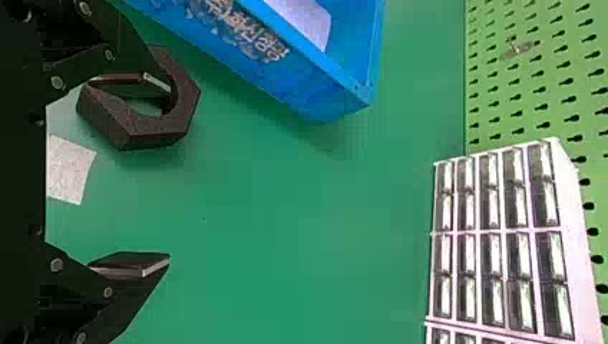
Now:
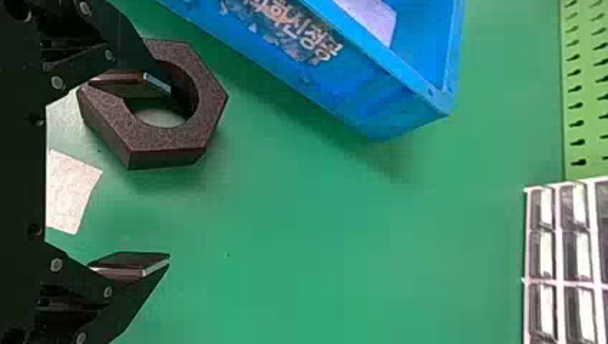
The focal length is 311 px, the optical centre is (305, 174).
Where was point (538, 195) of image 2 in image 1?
[443, 168]
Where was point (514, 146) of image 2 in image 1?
[426, 129]
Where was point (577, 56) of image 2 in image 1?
[475, 54]
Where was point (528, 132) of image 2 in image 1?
[437, 117]
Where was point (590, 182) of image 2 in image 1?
[477, 156]
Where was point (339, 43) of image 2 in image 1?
[286, 48]
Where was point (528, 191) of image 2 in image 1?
[436, 164]
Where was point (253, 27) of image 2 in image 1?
[215, 30]
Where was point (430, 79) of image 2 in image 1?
[356, 76]
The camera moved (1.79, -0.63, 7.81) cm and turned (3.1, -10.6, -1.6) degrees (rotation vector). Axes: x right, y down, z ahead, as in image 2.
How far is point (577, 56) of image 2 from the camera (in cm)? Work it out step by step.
In image 1: (475, 54)
Lens distortion: small
With the camera's turn undone = (475, 54) rotated by (-3.1, 10.6, 1.6) degrees = (558, 65)
Parallax in x = 558 - 577 = -19 px
Pixels from centre = 558 - 305 = 253 px
Depth = (focal length × move right - pixels from centre × move ahead) / parallax = (311 × 1.79 - 253 × 7.81) / (-19) = (556.69 - 1975.93) / (-19) = -1419.24 / (-19) = 74.7 cm
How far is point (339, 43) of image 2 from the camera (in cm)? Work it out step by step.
In image 1: (286, 48)
Lens distortion: small
With the camera's turn undone = (286, 48) rotated by (-3.1, 10.6, 1.6) degrees = (347, 67)
Parallax in y = 67 - 43 = 24 px
Pixels from centre = 67 - 174 = -107 px
Depth = (focal length × move down - pixels from centre × move ahead) / parallax = (311 × (-0.63) - (-107) × 7.81) / 24 = (-195.93 - (-835.67)) / 24 = 639.74 / 24 = 26.7 cm
